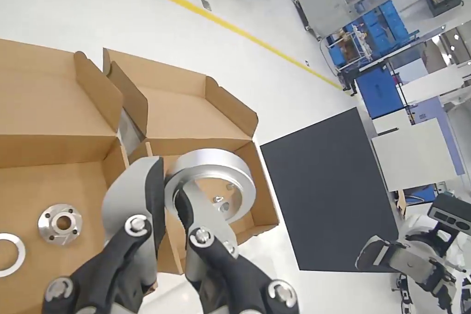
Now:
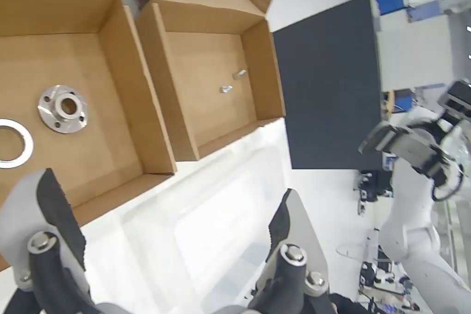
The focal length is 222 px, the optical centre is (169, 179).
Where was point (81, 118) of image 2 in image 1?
[74, 231]
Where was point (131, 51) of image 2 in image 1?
hidden
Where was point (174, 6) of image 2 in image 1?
[166, 140]
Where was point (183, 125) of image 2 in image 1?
[167, 240]
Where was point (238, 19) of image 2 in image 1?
[227, 143]
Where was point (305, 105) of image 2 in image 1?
[313, 205]
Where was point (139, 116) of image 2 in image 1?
hidden
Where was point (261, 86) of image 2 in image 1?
hidden
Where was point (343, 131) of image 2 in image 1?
[358, 231]
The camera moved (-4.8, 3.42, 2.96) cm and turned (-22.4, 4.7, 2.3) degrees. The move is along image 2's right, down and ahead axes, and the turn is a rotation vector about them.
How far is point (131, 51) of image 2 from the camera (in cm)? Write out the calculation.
Match in image 1: hidden, so can't triangulate
Depth by eye ≈ 26.1 cm
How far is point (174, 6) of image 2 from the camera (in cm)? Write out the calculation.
Match in image 1: (166, 140)
Lens distortion: too large to triangulate
Depth by eye ≈ 29.9 cm
